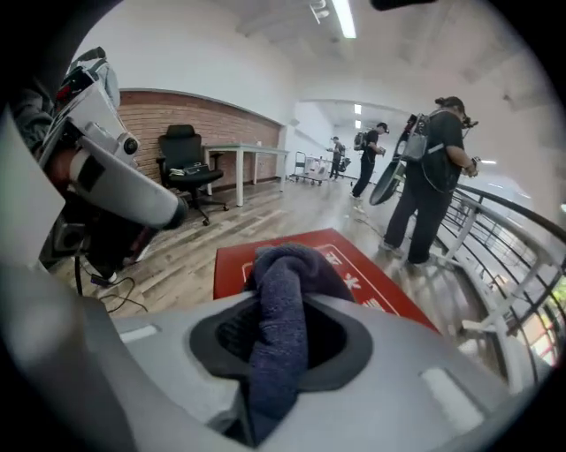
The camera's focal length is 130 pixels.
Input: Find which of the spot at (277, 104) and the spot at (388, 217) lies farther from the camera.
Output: the spot at (277, 104)
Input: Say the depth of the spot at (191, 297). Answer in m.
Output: ~0.57 metres
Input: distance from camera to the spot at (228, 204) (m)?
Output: ~1.73 metres
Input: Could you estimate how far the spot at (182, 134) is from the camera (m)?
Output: ~1.16 metres
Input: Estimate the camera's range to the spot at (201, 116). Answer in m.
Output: ~1.40 metres
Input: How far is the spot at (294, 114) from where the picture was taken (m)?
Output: ~3.04 metres
